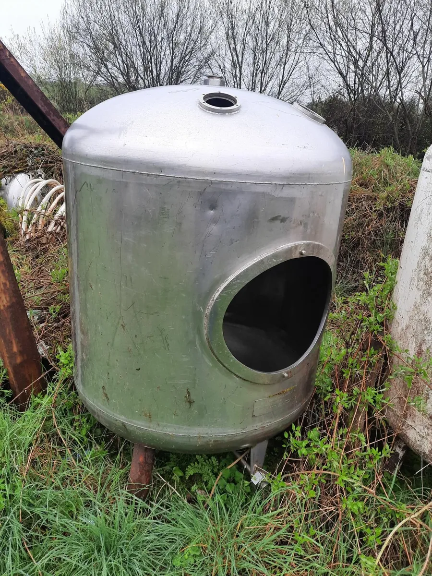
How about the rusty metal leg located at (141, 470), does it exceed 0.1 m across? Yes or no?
No
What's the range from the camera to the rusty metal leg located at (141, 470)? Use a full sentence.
Seen from the camera, the rusty metal leg located at (141, 470) lies at a depth of 199.4 cm.
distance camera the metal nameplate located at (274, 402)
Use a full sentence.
The metal nameplate located at (274, 402) has a depth from the camera of 186.9 cm.
